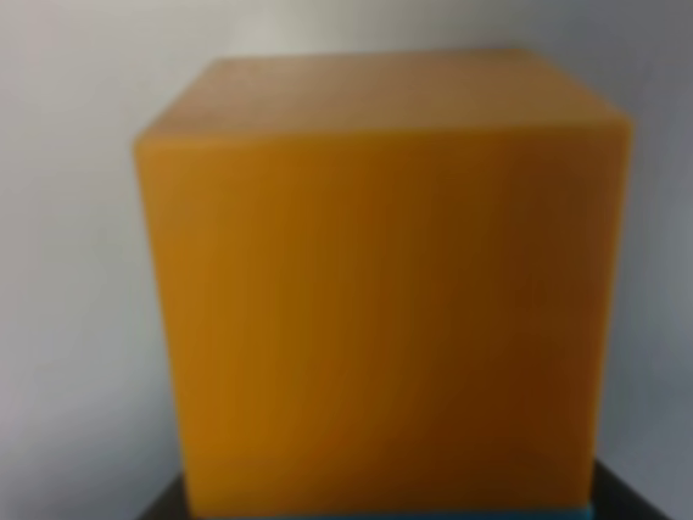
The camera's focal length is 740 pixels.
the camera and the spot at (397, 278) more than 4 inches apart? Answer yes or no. no
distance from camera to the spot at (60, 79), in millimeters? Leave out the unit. 117
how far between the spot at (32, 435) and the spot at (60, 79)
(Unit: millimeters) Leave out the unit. 68
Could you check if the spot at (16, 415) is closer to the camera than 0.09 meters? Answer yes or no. no
